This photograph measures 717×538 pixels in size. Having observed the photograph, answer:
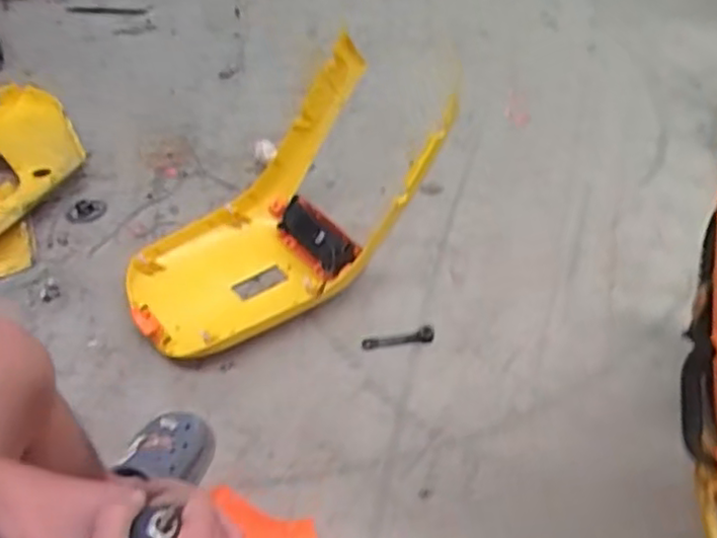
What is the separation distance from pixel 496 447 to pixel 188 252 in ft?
2.061

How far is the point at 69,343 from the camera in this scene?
117.0 cm

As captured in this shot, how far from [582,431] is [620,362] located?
6.55 inches

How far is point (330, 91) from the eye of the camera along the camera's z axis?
124.2 centimetres

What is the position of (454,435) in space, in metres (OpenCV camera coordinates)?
(0.144, 0.251, 1.047)

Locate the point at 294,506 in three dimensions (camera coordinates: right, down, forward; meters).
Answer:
(-0.090, 0.330, 0.966)

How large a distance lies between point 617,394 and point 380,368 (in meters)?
0.377

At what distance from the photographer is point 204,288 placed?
1.242 m

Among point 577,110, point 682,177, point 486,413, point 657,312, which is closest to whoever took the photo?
point 486,413

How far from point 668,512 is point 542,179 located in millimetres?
751

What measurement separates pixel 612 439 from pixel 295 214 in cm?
67.4

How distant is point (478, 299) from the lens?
1.247 m

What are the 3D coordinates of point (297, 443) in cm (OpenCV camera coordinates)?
(-8.8, 25.1, 100.2)

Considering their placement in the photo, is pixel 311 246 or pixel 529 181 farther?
pixel 529 181

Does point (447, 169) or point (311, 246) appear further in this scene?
point (447, 169)

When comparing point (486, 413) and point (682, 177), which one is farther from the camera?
point (682, 177)

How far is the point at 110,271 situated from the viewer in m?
1.323

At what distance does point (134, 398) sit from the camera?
1086mm

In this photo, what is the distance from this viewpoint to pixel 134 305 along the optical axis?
3.853 ft

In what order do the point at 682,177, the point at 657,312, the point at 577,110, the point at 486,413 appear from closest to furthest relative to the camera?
the point at 486,413, the point at 657,312, the point at 682,177, the point at 577,110

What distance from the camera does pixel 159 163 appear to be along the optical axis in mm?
1537

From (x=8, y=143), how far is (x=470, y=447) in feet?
3.774

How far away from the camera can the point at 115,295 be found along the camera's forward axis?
4.046ft
